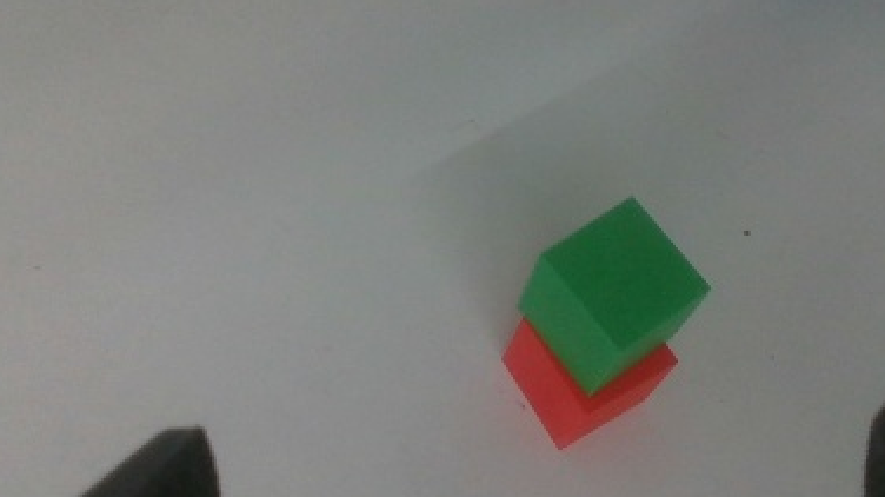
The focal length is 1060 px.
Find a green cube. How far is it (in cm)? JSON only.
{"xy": [617, 288], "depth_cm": 39.2}
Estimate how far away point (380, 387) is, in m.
0.490
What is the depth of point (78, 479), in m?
0.449
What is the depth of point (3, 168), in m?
0.524
